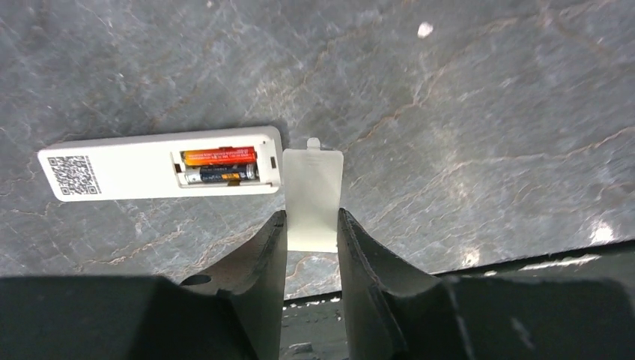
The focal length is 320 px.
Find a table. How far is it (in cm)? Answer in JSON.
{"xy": [448, 113], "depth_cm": 17.7}
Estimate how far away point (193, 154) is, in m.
0.18
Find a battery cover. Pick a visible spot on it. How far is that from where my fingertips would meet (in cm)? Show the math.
Where the fingertips would meet: at (312, 218), depth ≈ 14.9 cm
Battery cover: at (312, 181), depth ≈ 13.5 cm
Forward = object depth - fingertip depth = 13.5 - 14.9 = -1.4 cm
Right of the fingertips ≈ 0.0 cm
Down from the fingertips ≈ -1.7 cm
Distance = √(forward² + right² + down²) = √((-1.4)² + 0.0² + (-1.7)²) = 2.2 cm
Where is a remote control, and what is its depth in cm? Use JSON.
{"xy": [120, 173], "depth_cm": 19.2}
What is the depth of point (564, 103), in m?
0.17
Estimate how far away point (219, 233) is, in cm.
22.6
